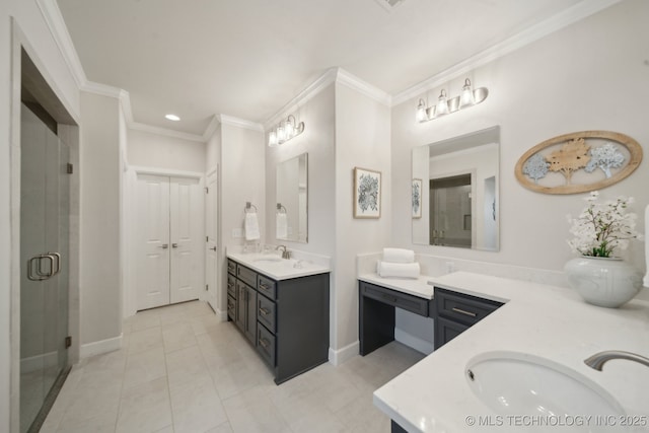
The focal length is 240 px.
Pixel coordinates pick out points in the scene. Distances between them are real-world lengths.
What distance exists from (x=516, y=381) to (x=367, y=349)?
5.84ft

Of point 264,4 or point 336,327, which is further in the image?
point 336,327

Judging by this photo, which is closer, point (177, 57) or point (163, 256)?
point (177, 57)

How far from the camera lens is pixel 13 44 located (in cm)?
114

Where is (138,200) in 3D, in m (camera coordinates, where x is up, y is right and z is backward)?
(0.23, -2.66, -3.47)

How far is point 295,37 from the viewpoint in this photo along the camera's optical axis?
1800 millimetres

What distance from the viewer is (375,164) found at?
2.55 m

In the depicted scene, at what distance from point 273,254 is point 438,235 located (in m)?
1.99

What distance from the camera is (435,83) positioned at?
229 cm

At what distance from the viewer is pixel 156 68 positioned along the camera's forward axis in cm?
219

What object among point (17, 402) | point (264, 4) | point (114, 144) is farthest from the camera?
point (114, 144)

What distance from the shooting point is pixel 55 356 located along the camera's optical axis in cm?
190

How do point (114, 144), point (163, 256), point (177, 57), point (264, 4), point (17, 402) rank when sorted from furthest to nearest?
point (163, 256) → point (114, 144) → point (177, 57) → point (264, 4) → point (17, 402)

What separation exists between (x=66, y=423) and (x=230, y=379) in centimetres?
99

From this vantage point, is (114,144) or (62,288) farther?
(114,144)

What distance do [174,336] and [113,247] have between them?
3.80 feet

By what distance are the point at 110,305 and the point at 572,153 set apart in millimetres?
4088

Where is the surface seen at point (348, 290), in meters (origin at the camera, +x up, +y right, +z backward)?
(-0.70, 0.23, -2.30)

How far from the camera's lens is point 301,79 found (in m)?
2.35

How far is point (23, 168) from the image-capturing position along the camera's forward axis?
1467 millimetres

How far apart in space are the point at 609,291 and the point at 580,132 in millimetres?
994

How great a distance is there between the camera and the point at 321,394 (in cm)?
182

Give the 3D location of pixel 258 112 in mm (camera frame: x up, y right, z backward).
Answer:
(1316, -837, -3064)
